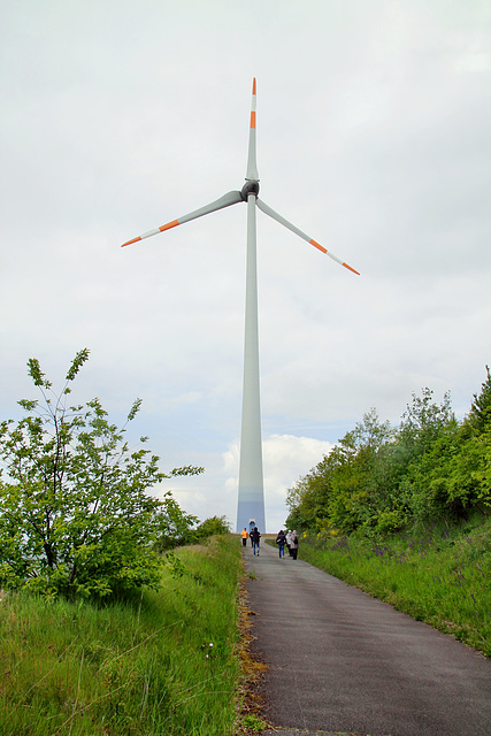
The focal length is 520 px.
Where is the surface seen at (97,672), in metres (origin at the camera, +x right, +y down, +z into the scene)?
(-1.44, 2.94, 5.07)

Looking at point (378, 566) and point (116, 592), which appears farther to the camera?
point (378, 566)

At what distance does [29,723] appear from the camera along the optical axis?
4.03 meters

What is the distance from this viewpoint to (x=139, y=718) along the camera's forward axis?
460 cm

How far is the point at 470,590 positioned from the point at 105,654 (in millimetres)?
8872

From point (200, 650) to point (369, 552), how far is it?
15.2 metres

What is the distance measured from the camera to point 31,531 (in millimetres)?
7477

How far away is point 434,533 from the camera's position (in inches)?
742

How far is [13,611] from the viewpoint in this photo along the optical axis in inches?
243

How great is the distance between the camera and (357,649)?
8695mm

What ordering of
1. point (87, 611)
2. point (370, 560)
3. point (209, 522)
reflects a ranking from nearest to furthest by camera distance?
point (87, 611) → point (370, 560) → point (209, 522)

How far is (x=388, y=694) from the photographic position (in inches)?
255

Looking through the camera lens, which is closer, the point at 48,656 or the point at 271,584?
the point at 48,656

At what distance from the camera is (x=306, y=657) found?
810cm

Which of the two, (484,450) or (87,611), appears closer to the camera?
(87,611)

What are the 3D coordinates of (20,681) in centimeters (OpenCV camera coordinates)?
(-194, 270, 451)

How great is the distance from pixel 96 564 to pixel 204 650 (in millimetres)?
1946

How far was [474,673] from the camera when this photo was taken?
7.54m

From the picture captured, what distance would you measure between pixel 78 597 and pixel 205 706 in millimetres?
2871

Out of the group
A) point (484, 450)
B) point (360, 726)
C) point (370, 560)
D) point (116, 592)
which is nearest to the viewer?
point (360, 726)

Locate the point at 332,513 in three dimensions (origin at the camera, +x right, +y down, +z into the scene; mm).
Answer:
(5018, 8352, 30047)

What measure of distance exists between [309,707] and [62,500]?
4.15m

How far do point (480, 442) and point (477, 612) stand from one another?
7.12m
